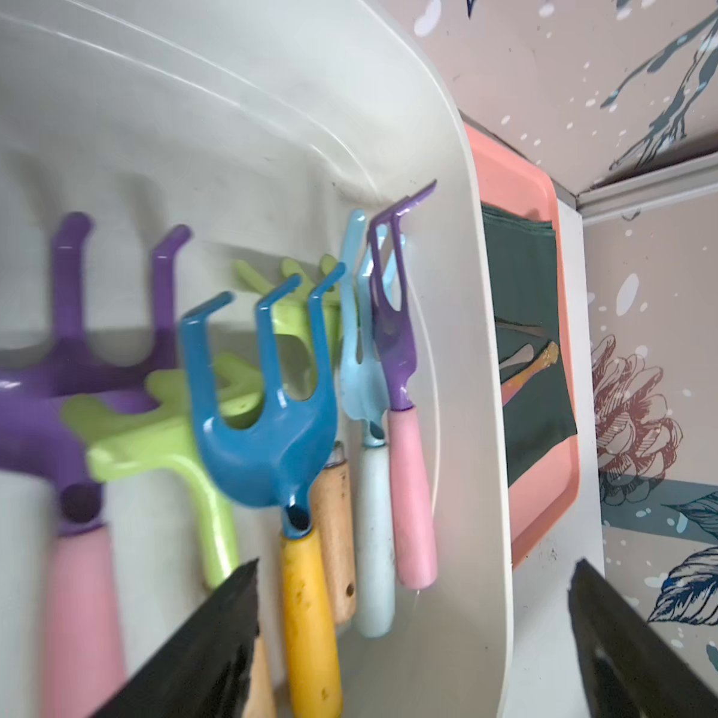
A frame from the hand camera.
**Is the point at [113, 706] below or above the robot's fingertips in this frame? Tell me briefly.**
The point at [113, 706] appears below the robot's fingertips in the frame.

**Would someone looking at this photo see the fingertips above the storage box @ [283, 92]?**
No.

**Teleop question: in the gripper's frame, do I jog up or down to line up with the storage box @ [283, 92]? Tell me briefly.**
Shift up.

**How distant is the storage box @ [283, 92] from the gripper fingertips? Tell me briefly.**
About 21.9cm.

